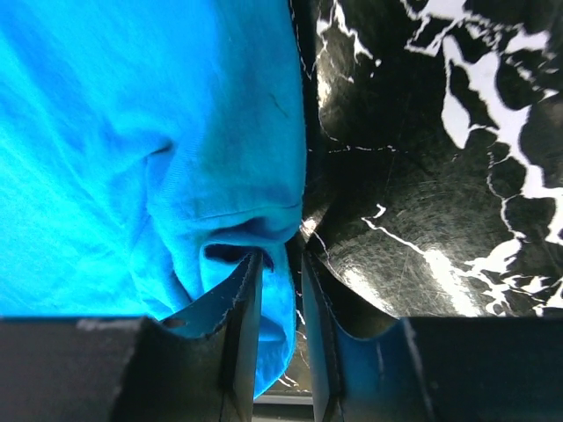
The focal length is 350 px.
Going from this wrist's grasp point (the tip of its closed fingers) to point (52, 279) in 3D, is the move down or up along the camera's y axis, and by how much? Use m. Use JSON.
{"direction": "down", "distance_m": 0.033}

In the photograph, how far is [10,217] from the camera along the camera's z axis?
0.758 feet

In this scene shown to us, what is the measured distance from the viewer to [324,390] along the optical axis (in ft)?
0.278

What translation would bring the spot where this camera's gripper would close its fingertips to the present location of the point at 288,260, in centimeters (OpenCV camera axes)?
(0.3, 0.2, 1.0)

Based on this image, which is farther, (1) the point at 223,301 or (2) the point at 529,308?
(2) the point at 529,308

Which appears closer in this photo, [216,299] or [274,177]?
[216,299]

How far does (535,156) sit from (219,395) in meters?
0.099

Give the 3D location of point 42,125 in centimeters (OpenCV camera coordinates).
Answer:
(-10.6, -3.9, 14.9)

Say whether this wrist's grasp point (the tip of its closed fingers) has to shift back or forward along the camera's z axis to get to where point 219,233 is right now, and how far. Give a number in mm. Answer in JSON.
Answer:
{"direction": "back", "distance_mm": 20}

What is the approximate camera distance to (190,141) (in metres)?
0.118

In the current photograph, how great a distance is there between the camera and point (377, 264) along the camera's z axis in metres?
0.140

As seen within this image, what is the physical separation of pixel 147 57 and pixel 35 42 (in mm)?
46

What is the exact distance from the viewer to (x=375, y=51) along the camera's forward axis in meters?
0.091

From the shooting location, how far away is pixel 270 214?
0.124m

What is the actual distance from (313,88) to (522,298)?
0.106 m

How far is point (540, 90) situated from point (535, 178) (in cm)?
2.5

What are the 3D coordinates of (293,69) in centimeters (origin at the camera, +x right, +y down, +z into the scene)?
(0.2, -4.2, 9.9)

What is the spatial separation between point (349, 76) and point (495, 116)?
40 mm

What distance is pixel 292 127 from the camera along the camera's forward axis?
0.358 feet

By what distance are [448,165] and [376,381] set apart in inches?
2.98

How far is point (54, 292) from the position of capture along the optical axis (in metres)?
0.295

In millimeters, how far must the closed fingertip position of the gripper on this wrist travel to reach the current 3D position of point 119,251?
110

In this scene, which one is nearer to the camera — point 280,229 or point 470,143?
point 470,143

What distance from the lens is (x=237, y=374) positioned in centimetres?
8.6

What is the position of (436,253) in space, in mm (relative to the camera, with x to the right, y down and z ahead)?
(55, 14, 125)
